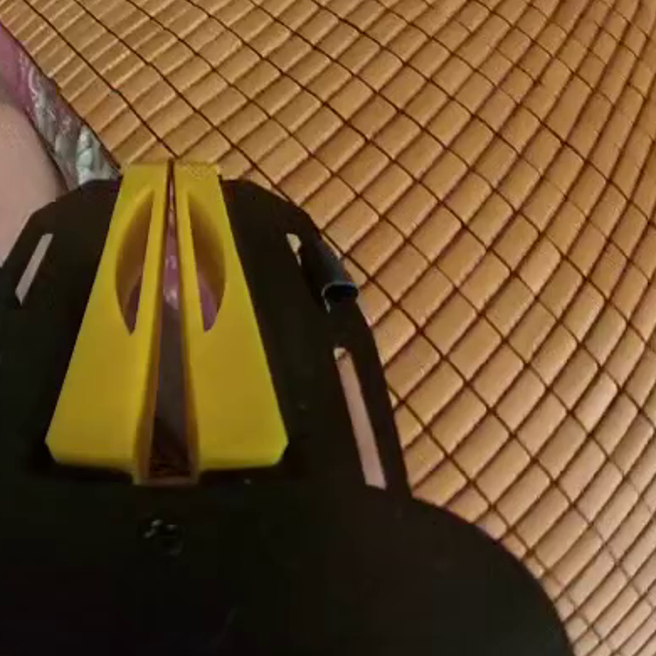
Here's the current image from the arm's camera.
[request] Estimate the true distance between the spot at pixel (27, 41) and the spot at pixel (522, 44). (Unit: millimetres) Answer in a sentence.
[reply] The real-world distance between the spot at pixel (27, 41) and the spot at pixel (522, 44) is approximately 494 mm.
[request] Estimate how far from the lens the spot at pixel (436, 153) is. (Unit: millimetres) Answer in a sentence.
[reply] The image puts the spot at pixel (436, 153) at a depth of 349 mm.
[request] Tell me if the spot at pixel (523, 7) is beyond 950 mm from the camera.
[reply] no
